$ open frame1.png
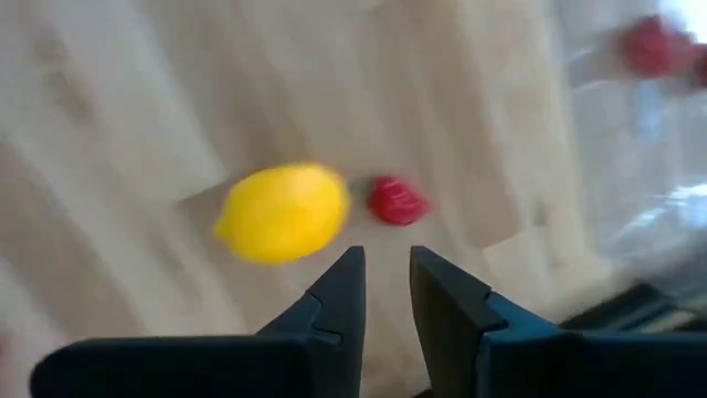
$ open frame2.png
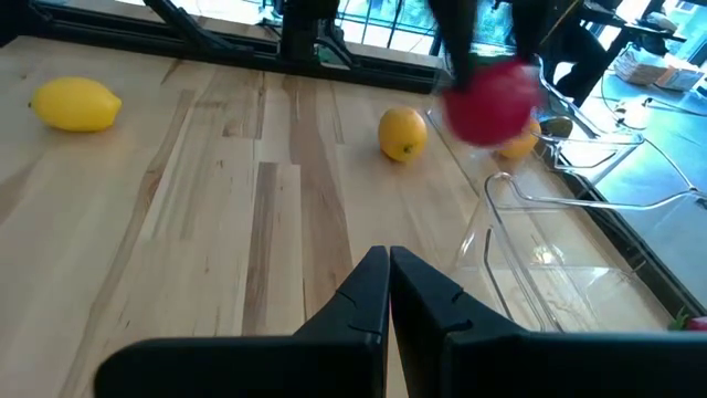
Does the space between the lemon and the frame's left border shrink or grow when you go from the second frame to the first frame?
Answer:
grow
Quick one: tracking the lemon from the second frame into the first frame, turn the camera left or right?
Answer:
right
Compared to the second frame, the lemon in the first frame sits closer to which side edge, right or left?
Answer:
right
